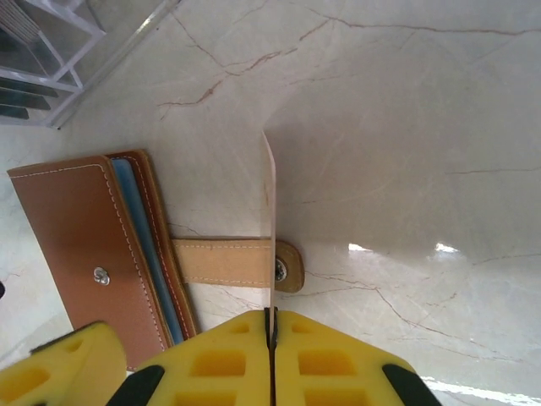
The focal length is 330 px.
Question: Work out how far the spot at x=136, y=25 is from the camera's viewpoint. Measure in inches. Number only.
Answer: 4.6

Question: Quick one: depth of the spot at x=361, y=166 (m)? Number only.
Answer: 0.102

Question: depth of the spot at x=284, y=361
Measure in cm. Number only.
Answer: 6.4

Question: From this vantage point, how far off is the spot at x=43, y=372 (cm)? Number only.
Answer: 8.1

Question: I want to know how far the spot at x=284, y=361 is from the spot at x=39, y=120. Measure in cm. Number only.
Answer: 15.8

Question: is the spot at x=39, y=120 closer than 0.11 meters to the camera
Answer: No

